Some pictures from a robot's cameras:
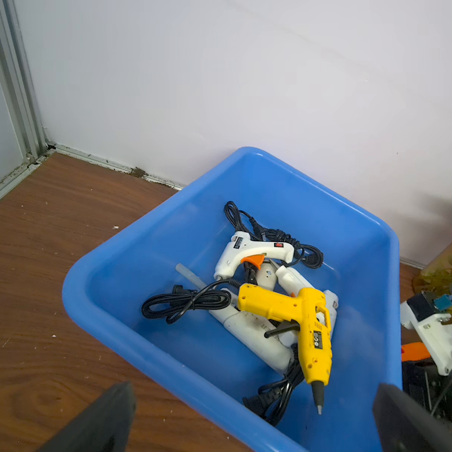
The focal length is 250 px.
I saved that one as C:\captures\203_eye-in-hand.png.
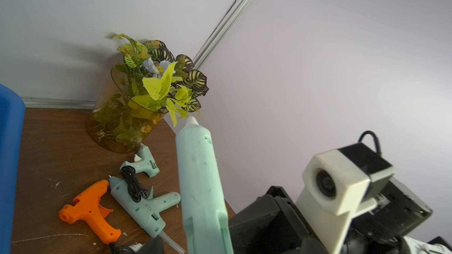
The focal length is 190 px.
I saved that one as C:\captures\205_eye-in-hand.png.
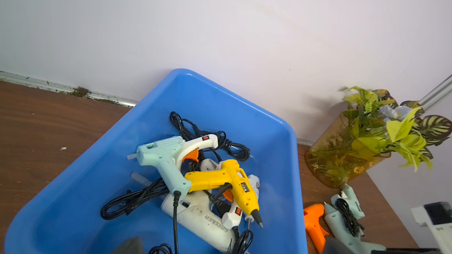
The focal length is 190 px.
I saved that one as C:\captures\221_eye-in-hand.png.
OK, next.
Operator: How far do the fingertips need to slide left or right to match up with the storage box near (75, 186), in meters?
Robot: 0.160 to the left
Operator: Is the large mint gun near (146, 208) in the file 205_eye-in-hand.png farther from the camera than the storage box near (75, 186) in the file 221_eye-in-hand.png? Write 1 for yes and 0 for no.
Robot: 1
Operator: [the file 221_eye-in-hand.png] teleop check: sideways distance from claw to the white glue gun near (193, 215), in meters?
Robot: 0.058 to the left
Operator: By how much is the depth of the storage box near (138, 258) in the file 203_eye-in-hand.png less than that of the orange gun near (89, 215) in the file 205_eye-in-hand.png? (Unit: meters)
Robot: 0.087
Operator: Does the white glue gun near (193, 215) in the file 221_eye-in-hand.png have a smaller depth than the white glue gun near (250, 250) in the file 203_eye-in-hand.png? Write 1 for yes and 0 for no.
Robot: 1
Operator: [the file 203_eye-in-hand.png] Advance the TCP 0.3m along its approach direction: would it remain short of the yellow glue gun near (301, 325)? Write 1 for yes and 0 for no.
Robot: 0
